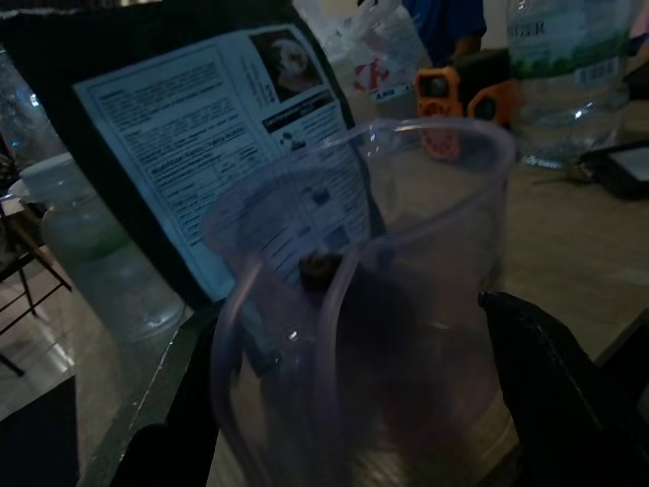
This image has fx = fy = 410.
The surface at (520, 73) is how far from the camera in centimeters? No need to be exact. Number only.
28

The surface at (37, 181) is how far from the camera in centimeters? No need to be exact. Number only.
25

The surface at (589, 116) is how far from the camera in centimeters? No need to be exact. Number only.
27

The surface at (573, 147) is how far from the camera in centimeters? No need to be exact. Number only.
29

